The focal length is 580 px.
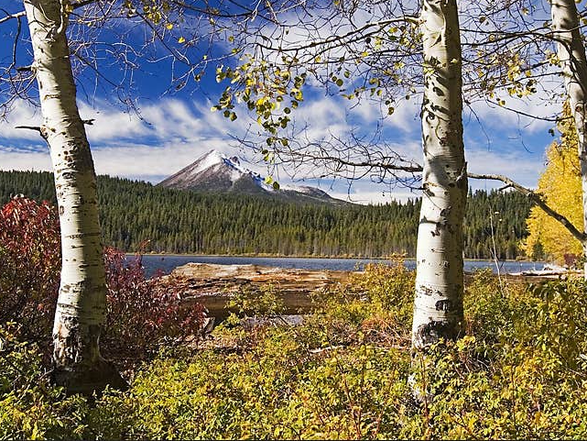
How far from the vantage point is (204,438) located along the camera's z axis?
318 centimetres

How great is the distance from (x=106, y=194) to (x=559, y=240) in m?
32.2

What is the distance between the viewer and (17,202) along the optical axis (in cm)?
636

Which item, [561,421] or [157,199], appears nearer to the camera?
[561,421]

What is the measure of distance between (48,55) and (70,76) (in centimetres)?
25

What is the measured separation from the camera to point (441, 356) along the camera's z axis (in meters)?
3.86

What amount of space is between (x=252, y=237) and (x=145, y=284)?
42950 millimetres

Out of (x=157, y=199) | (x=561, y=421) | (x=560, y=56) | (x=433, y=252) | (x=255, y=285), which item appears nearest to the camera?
(x=561, y=421)

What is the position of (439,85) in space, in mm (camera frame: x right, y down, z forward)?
(1080, -1004, 4345)

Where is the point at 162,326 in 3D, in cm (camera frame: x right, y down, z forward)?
(-150, 122, 657)

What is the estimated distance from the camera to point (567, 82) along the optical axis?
5482 millimetres

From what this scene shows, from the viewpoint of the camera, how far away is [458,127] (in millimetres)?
4332

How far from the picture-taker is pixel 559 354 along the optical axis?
3654 mm

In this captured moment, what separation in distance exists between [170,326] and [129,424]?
310 centimetres

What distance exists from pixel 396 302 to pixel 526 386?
5.44 metres

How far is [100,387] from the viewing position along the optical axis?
4.78 m

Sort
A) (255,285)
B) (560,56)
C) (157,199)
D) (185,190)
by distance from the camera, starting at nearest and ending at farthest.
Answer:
1. (560,56)
2. (255,285)
3. (157,199)
4. (185,190)

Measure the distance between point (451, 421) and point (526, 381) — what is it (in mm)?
638

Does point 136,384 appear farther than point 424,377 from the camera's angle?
Yes

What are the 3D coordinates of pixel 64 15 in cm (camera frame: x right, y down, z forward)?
(-193, -173, 471)

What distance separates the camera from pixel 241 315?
909 cm

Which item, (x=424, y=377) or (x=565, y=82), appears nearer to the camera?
(x=424, y=377)

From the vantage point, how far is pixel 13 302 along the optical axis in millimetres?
5829
